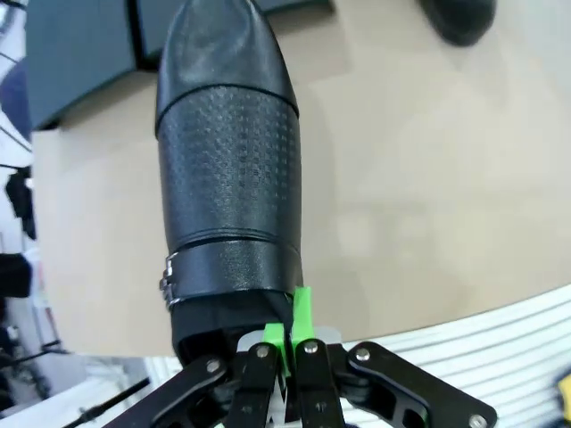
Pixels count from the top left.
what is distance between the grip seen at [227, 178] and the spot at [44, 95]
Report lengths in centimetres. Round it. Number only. 41
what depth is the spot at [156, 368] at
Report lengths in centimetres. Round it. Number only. 53
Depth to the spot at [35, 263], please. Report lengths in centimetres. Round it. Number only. 133
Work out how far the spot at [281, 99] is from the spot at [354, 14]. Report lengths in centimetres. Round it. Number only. 26
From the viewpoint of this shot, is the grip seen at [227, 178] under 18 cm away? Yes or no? yes
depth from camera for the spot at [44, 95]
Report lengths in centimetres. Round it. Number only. 34
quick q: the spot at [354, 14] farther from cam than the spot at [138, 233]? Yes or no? no
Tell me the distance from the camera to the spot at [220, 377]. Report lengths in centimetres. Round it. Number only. 10
